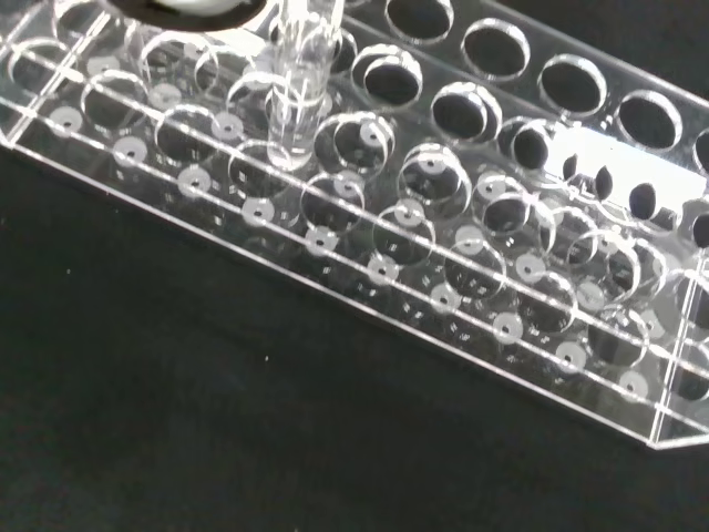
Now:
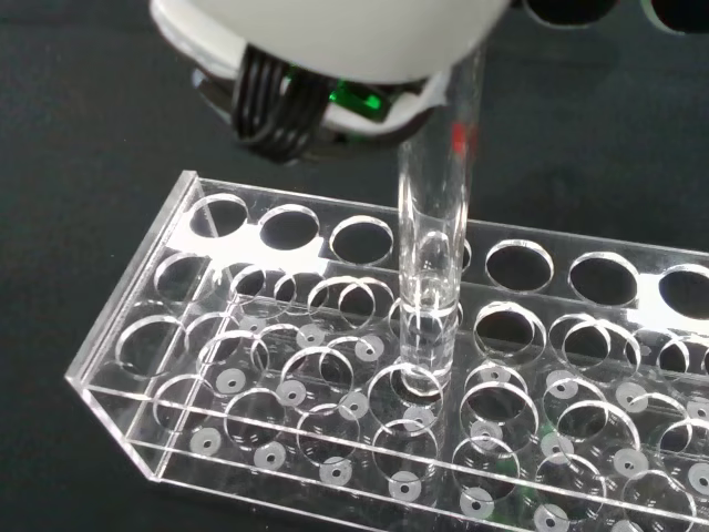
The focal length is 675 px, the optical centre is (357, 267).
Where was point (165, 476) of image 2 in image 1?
[19, 143]
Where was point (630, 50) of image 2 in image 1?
out of view
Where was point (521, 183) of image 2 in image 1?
out of view
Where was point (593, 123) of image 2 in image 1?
out of view
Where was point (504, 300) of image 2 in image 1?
[394, 44]
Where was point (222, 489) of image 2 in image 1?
[76, 169]
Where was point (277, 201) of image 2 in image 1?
out of view
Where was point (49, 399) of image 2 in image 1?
out of view
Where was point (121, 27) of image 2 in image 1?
out of view
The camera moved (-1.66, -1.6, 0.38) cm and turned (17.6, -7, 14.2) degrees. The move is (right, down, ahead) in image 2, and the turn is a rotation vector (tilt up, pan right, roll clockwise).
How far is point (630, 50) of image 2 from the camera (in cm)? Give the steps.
In image 1: out of view, so can't triangulate
Estimated depth ≈ 37.2 cm
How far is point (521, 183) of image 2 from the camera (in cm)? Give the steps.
In image 1: out of view, so can't triangulate
Estimated depth ≈ 31.6 cm
